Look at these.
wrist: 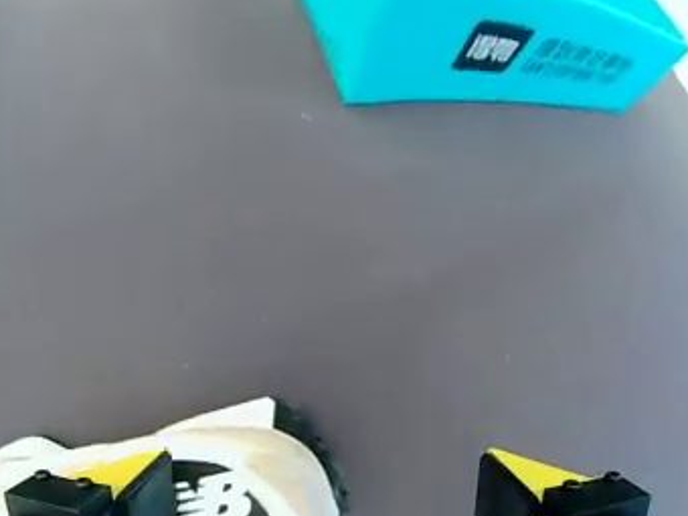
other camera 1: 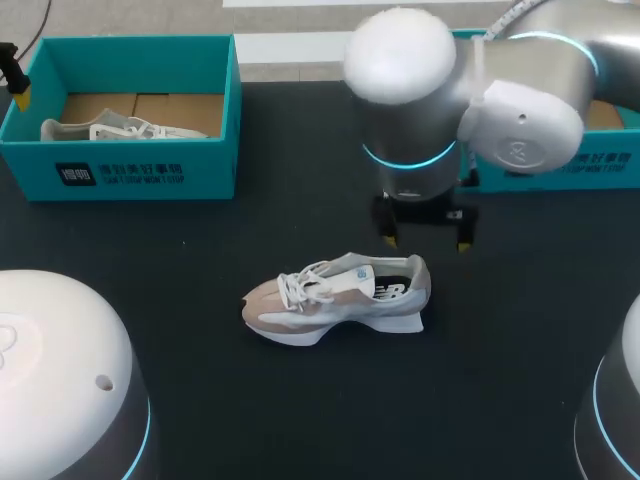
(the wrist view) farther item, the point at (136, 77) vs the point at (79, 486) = point at (136, 77)
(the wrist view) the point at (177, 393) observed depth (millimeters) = 229
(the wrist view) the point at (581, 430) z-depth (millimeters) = 276
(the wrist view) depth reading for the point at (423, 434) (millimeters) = 252
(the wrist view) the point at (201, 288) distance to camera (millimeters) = 253
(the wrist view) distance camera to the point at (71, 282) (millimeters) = 235
